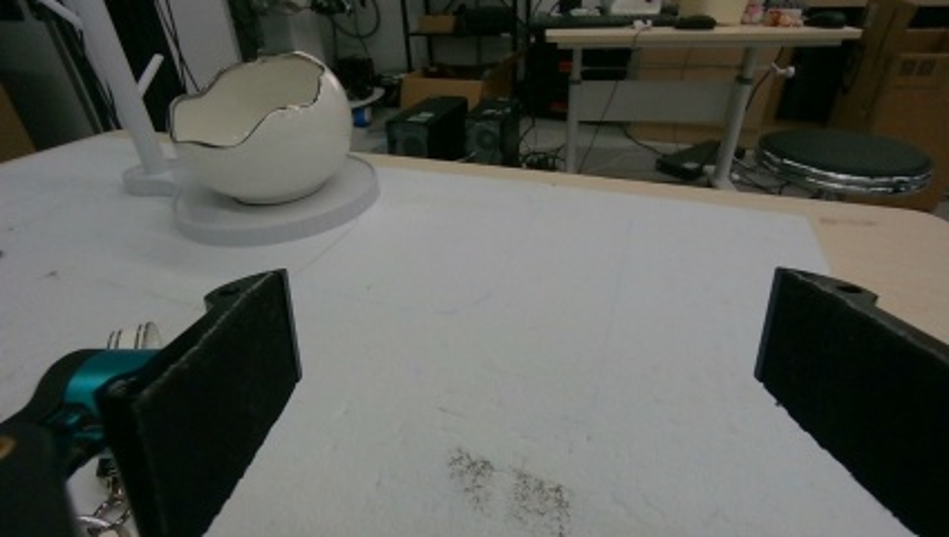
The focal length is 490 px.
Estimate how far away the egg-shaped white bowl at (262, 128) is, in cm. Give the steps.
Actual span ~ 12.7 cm
Edges: (179, 157), (349, 108)
Span in pixels = sqrt((349 - 179)**2 + (157 - 108)**2) = 177 px
Depth = focal length * actual span / span in pixels = 490 * 12.7 / 177 = 35.2 cm
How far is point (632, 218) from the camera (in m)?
0.373
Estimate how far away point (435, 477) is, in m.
0.190
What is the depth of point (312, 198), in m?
0.389
